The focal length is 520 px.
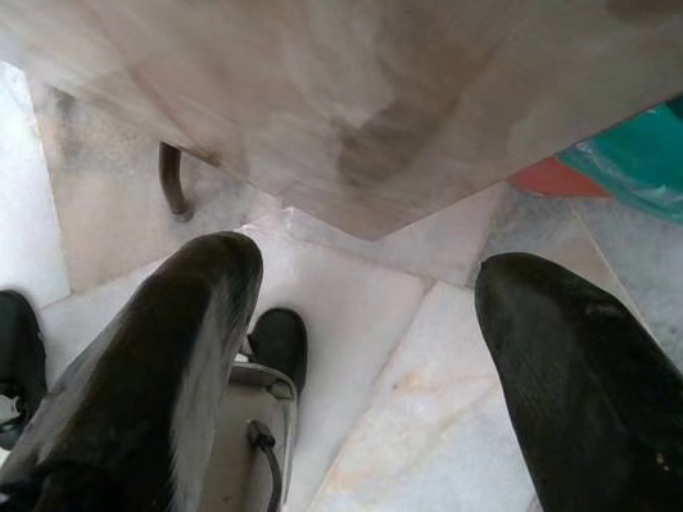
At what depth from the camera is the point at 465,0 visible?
81mm

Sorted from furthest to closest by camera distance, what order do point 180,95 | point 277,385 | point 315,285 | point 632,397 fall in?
point 315,285 → point 277,385 → point 180,95 → point 632,397

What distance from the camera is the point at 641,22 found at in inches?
2.62

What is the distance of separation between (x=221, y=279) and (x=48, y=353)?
66.1cm

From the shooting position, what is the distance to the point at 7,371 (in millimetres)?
587

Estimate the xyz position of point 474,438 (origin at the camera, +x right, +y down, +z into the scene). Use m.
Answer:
(0.163, 0.225, 0.654)

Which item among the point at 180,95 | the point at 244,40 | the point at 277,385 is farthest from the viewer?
the point at 277,385

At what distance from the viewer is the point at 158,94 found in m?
0.23

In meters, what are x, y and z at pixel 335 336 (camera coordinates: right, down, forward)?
(-0.008, 0.099, 0.642)

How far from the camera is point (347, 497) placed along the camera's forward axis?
64.8 cm

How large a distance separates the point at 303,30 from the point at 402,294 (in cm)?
54.4

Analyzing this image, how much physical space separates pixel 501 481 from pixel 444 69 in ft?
2.15

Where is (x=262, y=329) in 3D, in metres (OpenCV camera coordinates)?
(-0.095, 0.086, 0.614)

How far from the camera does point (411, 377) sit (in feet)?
2.13

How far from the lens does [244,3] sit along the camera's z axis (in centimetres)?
11.3

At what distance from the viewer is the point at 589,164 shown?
38.8 centimetres

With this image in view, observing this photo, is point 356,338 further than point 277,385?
Yes

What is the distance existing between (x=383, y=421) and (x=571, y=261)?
307mm

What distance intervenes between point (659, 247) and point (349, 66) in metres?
0.66

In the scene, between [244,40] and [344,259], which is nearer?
[244,40]

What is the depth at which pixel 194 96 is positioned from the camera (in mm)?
208

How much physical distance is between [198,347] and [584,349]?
50 mm

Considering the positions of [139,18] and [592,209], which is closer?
[139,18]
